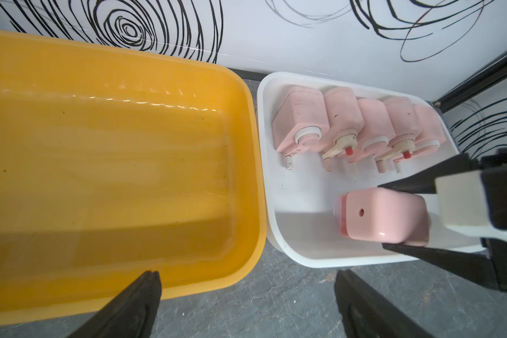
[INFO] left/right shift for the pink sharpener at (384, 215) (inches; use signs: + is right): 6
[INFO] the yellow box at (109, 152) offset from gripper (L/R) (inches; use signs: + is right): -7
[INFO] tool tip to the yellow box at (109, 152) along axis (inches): 7
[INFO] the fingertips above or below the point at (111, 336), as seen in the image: above
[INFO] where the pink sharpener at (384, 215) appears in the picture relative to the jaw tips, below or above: above
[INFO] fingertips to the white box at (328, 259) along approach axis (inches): 3
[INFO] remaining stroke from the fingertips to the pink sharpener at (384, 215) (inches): 4
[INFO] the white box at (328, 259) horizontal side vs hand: right
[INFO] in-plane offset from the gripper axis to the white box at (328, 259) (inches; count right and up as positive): [3, -3]
